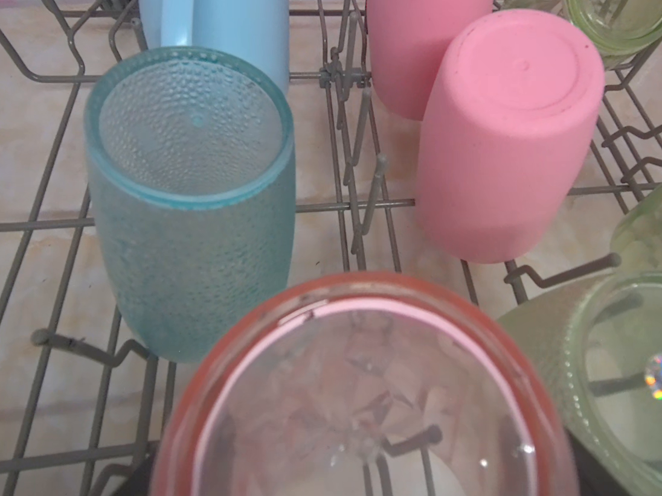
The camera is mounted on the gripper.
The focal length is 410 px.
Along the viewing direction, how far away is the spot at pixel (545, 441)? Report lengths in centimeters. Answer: about 6.6 centimeters
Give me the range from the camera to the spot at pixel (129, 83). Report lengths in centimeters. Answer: about 12.3 centimeters
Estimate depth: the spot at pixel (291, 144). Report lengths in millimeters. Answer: about 124 millimeters
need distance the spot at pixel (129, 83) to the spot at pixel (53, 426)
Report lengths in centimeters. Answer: about 18.1 centimeters
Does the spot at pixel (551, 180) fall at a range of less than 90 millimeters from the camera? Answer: nope
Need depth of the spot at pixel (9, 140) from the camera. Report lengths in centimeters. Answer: about 30.1 centimeters
